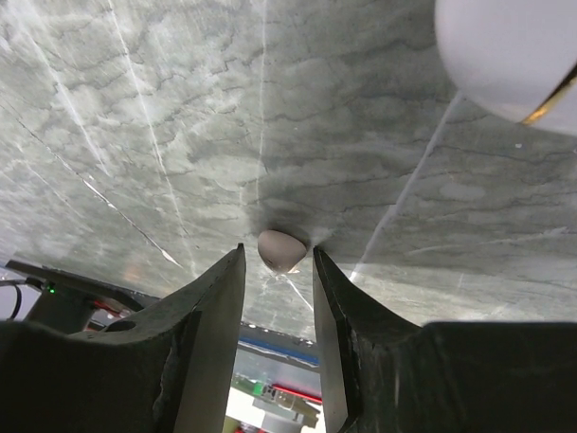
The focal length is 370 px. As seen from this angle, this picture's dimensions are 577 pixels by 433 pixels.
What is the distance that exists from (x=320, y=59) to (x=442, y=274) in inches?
3.54

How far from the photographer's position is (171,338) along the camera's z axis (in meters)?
0.065

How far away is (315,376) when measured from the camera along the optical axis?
0.423 metres

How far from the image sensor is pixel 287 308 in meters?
0.232

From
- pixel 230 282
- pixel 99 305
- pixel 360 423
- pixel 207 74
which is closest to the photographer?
pixel 360 423

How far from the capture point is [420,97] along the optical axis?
71 millimetres

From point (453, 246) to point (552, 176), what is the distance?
39 millimetres

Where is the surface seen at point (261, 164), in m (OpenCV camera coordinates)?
(-0.008, -0.015, 0.109)

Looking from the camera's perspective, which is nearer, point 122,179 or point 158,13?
point 158,13

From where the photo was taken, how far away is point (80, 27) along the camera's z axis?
3.37 inches

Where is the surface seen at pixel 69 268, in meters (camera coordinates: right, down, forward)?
(-0.226, 0.054, 0.383)

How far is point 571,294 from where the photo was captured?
11.3 cm

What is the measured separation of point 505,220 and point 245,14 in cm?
7.8

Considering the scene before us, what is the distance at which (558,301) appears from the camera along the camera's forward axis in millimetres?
119

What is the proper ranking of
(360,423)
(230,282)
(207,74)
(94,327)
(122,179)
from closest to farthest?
(360,423), (207,74), (230,282), (122,179), (94,327)

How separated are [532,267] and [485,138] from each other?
0.055 meters

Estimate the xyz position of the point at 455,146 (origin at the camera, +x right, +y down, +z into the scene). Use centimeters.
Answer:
(3.6, -1.5, 7.9)

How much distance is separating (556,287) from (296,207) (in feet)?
0.275

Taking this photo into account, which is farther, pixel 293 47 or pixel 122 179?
pixel 122 179

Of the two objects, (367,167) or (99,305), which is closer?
(367,167)

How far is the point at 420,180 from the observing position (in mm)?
92

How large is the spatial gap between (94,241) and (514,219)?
245mm

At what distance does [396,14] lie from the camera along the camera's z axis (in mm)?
60
